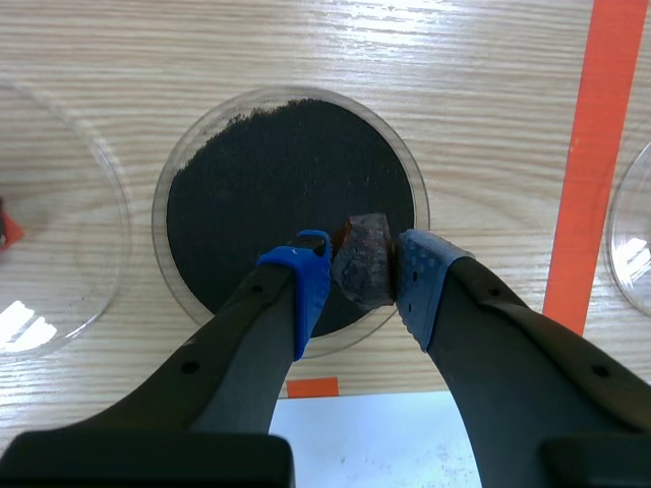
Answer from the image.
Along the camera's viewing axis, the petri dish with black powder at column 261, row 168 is 13.6 centimetres out.
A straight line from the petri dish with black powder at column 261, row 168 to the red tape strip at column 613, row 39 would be 13.3 centimetres long.
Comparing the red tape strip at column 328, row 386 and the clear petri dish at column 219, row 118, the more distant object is the red tape strip.
